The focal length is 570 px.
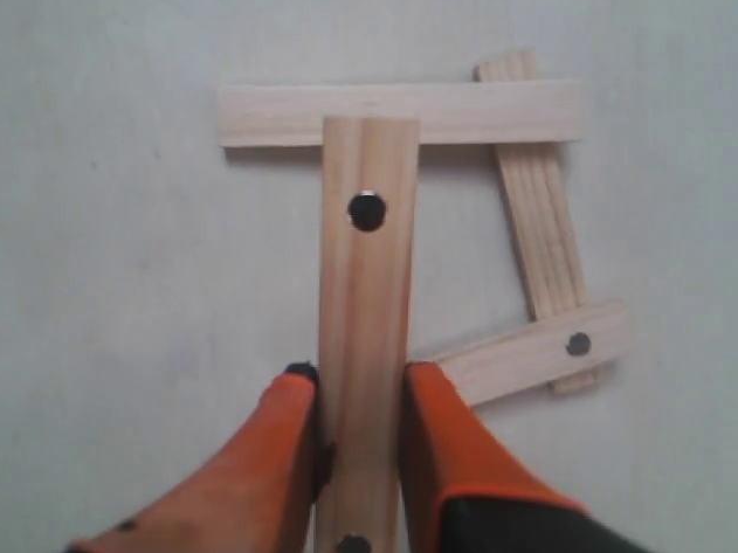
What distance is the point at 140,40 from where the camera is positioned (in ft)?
0.542

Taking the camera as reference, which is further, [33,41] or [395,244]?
[33,41]

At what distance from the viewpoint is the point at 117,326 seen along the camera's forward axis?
17.9 centimetres

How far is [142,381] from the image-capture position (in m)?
0.182

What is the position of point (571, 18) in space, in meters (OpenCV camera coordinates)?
(0.063, -0.081, 0.180)

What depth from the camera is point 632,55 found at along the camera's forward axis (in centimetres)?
18.4

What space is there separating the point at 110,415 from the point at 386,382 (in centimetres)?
11.9

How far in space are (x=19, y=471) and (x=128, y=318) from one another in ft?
0.193

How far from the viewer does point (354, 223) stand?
0.314 ft

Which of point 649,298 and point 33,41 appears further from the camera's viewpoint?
point 649,298

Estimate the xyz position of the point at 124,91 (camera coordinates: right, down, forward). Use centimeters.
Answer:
(-7.1, -5.4, 16.7)

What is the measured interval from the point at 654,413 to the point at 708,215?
0.071 m

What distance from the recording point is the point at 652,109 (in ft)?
0.619

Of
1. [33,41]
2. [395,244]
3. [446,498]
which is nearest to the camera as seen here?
[446,498]

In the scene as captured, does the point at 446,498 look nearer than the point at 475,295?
Yes

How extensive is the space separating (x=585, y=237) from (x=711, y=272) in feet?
0.161

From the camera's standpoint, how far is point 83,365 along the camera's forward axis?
17.9 cm

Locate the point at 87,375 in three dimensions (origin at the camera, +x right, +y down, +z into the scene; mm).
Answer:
(-87, 30, 180)

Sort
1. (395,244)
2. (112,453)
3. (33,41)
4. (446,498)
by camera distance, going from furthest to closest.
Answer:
(112,453) → (33,41) → (395,244) → (446,498)

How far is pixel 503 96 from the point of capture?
0.170 meters

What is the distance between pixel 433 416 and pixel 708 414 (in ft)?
0.544

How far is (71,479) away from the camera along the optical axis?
0.606 feet

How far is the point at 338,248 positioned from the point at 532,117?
10.2 centimetres
